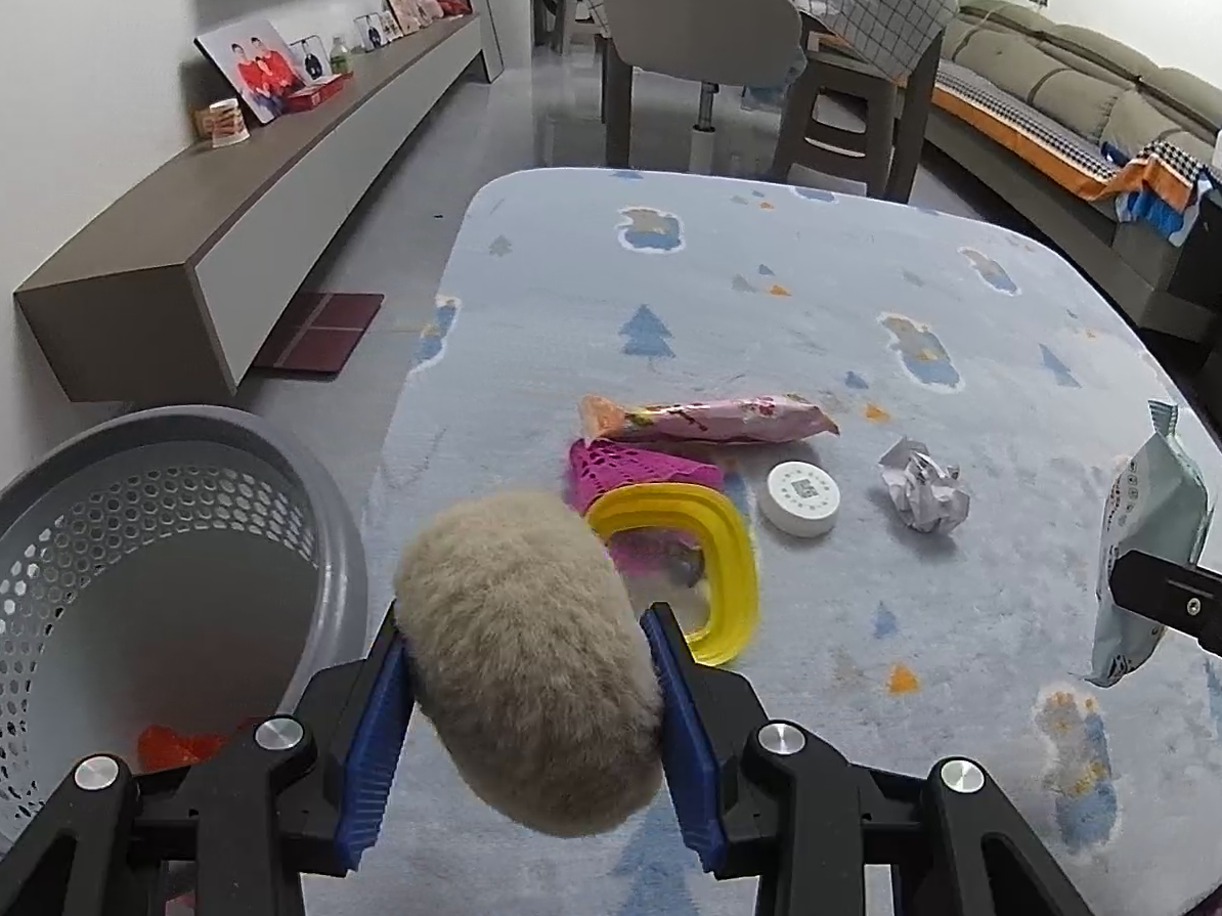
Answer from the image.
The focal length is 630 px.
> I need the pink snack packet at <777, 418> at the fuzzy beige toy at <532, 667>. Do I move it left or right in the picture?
Left
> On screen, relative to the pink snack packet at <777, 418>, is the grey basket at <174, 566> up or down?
Down
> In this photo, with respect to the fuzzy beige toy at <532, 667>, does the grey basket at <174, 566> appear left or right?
Left
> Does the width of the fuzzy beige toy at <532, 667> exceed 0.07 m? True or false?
False
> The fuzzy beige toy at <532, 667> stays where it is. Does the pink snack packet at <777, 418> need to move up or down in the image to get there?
Down
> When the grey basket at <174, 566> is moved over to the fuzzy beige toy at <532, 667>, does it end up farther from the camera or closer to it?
Closer
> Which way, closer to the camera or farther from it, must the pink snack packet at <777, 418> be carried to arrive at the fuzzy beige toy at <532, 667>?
Closer
